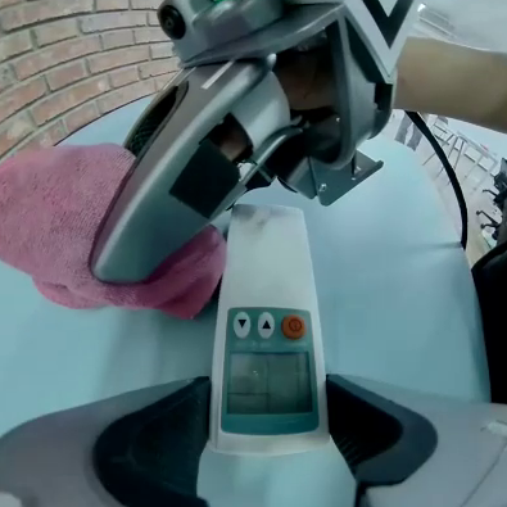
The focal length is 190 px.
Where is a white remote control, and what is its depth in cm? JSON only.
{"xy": [267, 344], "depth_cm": 9.0}
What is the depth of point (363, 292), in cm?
13.6
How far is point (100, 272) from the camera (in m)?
0.07
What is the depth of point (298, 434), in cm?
7.0
